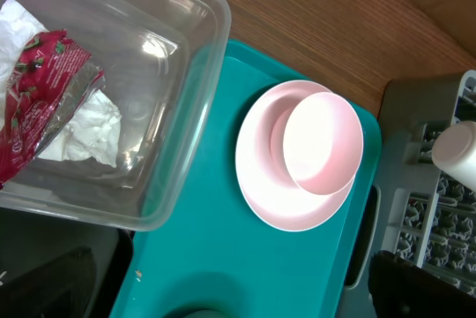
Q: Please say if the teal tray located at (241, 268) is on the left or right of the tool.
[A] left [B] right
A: [B] right
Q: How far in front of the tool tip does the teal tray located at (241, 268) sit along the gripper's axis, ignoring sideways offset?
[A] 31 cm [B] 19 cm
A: [B] 19 cm
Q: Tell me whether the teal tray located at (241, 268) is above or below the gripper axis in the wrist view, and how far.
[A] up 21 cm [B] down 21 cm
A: [B] down 21 cm
